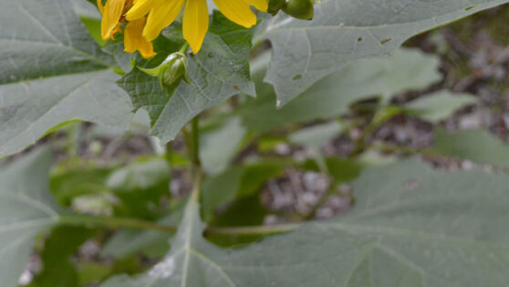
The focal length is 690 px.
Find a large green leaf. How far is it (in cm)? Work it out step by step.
Location: (344, 90)
Edges: (244, 120), (439, 63)
Span in the image = √((439 − 244)² + (120 − 63)²) = 203 px
Actual span ≈ 10.4 cm
Depth = focal length × actual span / span in the image = 690 × 10.4 / 203 = 35.3 cm
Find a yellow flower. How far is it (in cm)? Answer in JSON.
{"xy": [117, 13], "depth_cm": 21.2}
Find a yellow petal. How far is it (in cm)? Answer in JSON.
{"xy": [195, 20], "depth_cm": 21.8}
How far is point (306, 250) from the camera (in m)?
0.261
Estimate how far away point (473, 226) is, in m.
0.292
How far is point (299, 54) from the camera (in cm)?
24.0
